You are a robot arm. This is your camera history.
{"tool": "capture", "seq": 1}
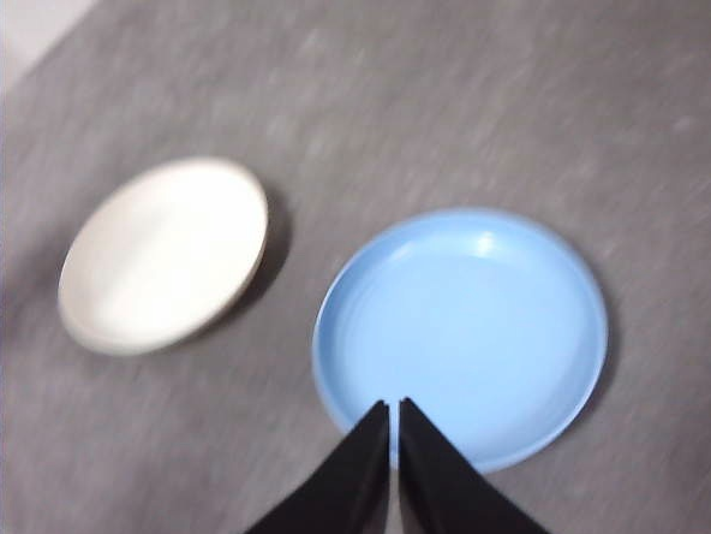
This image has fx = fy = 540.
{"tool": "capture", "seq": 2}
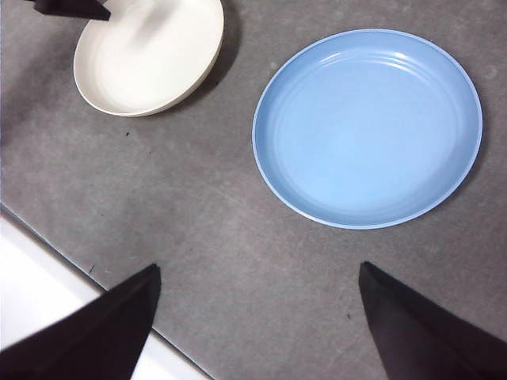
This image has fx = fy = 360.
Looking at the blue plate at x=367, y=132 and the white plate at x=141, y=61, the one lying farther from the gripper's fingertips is the white plate.
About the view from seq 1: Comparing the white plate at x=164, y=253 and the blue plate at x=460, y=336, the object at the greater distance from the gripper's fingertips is the white plate.
